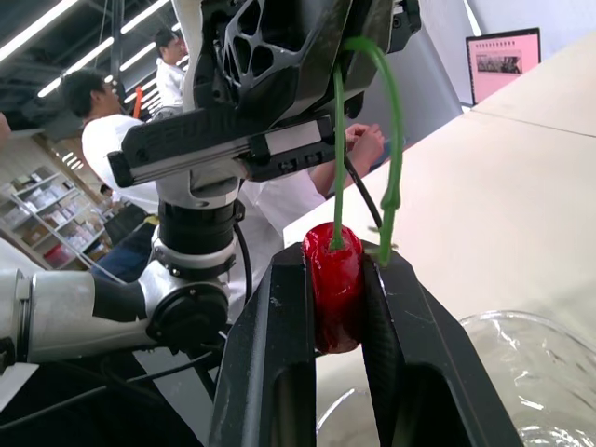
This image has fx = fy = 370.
Question: At what distance from the camera does the single cherry at (337, 284) appear?
Answer: 7.6 cm

Question: At what distance from the camera does the spot at (453, 124) appear?
Answer: 62.9 cm

Question: At what distance from the camera does the spot at (190, 312) appear?
Answer: 28.1 cm

Question: At what distance from the camera does the spot at (320, 246) appear?
Answer: 8.0 cm

Question: At what distance from the camera does the spot at (202, 331) appear?
Answer: 29.5 cm

